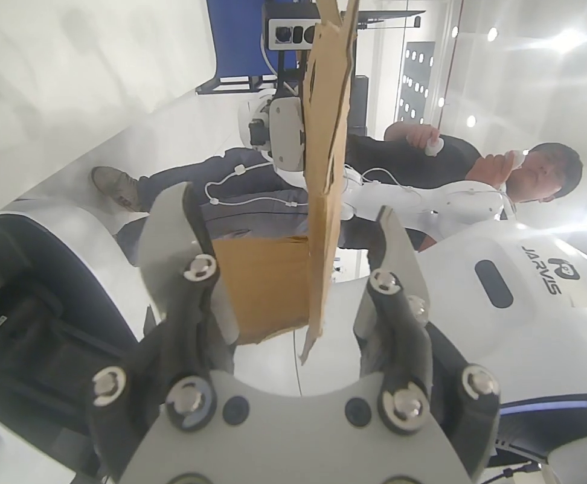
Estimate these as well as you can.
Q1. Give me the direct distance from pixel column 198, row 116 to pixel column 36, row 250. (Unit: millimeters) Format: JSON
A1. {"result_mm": 1636}

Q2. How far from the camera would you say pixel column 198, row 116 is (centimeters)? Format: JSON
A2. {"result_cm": 196.7}

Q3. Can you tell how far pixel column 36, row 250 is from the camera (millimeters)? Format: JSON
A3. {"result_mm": 607}

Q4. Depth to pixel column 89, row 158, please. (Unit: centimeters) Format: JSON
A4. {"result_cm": 110.3}

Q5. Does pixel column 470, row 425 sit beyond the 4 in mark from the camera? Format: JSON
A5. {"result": false}

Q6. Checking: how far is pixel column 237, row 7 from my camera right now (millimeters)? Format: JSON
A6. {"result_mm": 590}

